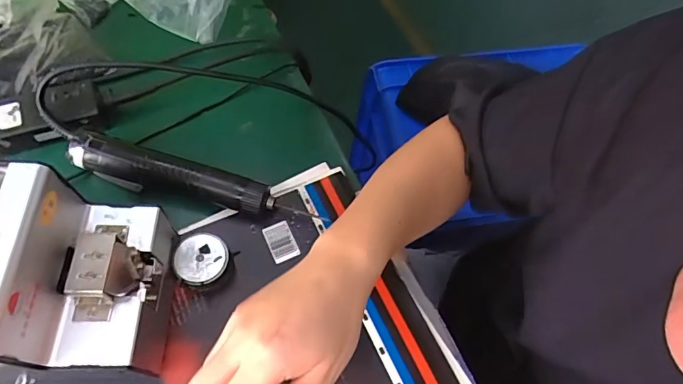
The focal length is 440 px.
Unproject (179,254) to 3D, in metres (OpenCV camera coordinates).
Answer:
(-0.145, 0.056, 0.394)

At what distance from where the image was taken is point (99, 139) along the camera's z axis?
0.430 metres

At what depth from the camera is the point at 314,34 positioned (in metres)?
1.550

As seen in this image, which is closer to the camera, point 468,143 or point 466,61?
point 468,143

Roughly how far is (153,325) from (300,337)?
0.644 ft

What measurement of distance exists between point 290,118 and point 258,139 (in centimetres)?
4.5

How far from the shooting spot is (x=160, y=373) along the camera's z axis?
0.373m

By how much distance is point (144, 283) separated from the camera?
1.107ft

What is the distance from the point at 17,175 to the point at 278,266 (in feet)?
0.718

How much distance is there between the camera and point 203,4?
1.771 ft

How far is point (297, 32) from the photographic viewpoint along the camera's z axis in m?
1.488

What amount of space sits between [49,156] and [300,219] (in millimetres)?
268

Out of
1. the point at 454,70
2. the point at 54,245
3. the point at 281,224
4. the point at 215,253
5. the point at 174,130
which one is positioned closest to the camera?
the point at 54,245

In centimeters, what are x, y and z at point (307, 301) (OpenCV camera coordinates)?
(-2.2, 7.0, 28.3)

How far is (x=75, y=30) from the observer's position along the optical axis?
20.17 inches

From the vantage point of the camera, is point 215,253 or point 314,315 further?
point 215,253

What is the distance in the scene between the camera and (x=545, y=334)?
1.064 feet

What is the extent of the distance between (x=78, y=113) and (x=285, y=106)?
0.211m

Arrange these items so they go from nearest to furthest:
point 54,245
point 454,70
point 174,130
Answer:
point 54,245
point 174,130
point 454,70

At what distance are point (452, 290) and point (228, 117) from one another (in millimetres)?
343

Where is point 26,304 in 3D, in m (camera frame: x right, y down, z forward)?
(-0.200, 0.071, 0.281)

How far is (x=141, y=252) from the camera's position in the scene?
1.121ft

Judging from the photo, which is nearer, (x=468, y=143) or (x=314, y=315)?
(x=314, y=315)
